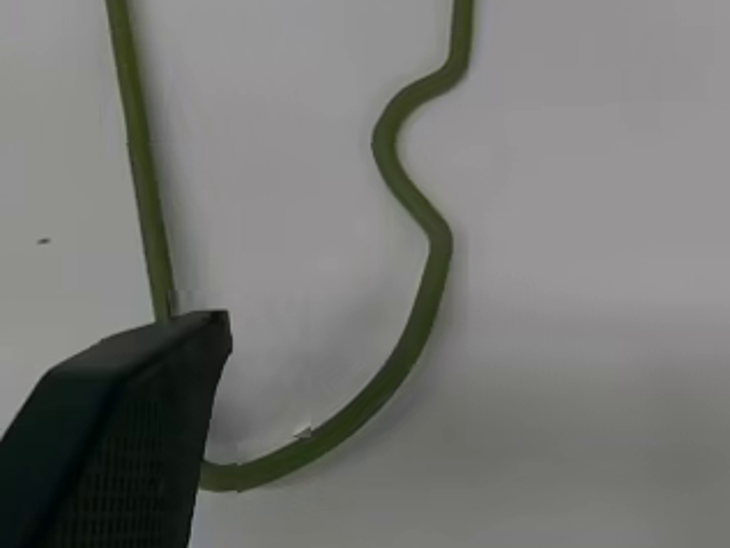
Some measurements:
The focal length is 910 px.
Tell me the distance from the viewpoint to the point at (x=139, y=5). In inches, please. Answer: 7.0 inches
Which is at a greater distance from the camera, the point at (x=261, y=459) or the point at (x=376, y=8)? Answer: the point at (x=376, y=8)
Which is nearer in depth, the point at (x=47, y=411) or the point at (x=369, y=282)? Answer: the point at (x=47, y=411)
